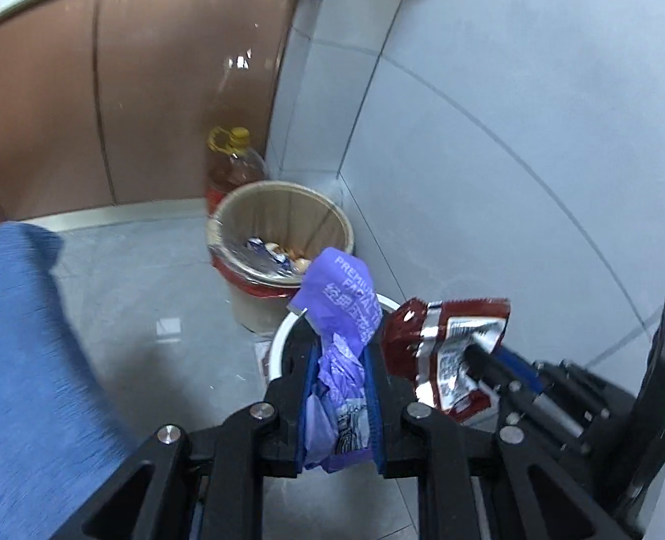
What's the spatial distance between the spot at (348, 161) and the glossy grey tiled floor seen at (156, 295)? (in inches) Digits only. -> 23
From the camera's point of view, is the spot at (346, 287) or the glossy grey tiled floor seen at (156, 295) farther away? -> glossy grey tiled floor seen at (156, 295)
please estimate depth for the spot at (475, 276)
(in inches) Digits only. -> 14
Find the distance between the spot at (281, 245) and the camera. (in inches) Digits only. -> 30
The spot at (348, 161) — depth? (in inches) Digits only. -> 26
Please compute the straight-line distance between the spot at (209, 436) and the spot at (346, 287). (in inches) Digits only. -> 3
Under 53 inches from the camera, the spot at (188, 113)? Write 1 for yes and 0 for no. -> 1
